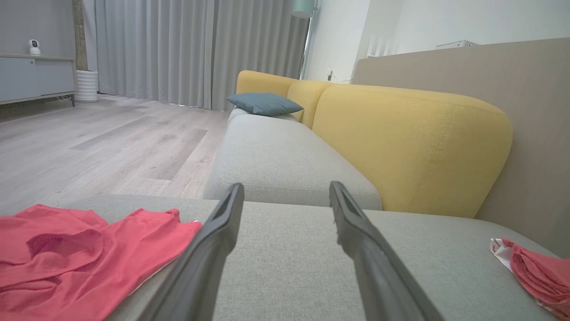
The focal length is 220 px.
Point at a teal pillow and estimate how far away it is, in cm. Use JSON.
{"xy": [266, 104], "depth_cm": 167.3}
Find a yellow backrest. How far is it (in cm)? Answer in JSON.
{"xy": [424, 141], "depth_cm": 63.2}
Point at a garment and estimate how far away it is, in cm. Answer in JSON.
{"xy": [78, 261], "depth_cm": 23.3}
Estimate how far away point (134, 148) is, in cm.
154.0
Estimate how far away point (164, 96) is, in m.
3.36
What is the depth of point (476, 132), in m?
0.59
